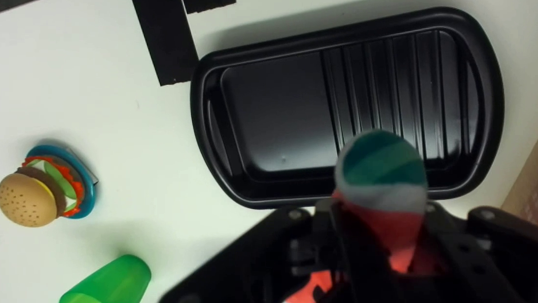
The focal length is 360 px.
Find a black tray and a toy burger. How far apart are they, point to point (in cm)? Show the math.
Black tray: at (282, 113), depth ≈ 33.5 cm
Toy burger: at (44, 186), depth ≈ 38.5 cm
Offset in the image plane ≈ 26.9 cm
Depth offset = 38.5 − 33.5 = 5.0 cm
Total distance = √(offset in the image plane² + depth offset²) = √(26.9² + 5.0²) = 27.4 cm
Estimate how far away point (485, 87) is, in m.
0.260
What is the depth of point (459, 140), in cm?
30.4
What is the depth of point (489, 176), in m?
0.313
